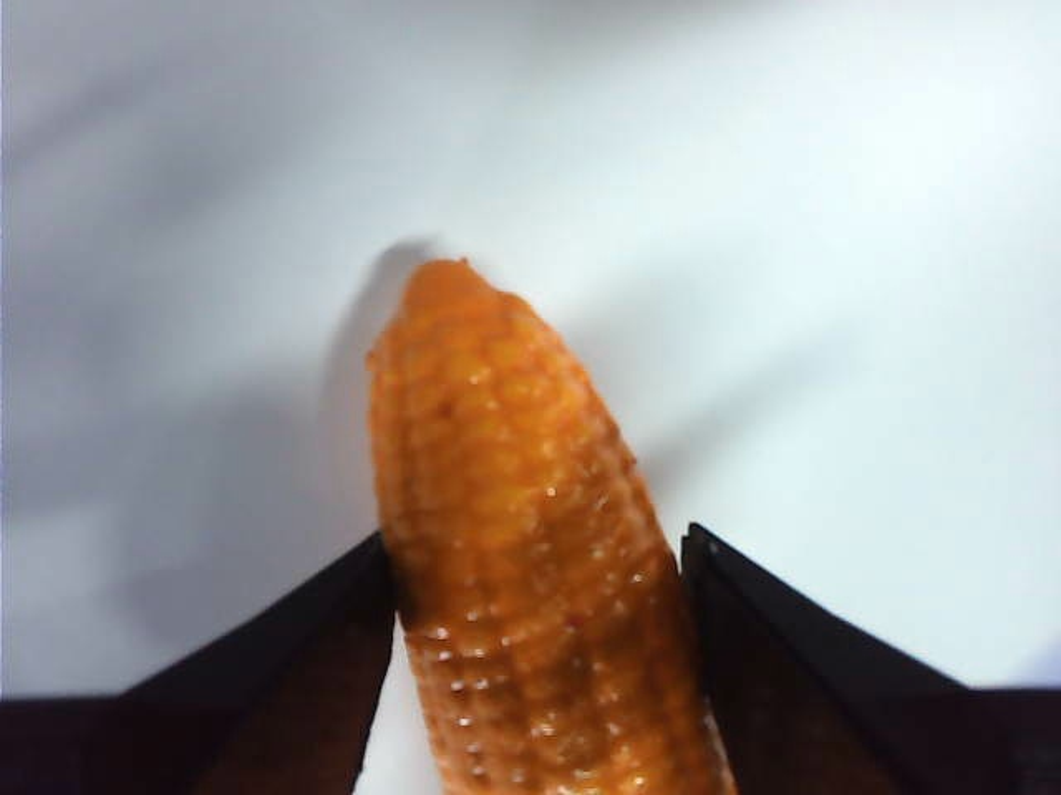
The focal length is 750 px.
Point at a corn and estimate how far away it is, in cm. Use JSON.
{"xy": [523, 580], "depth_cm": 11.0}
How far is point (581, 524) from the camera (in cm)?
11.3
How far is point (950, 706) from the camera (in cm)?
6.1
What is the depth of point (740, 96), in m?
0.15
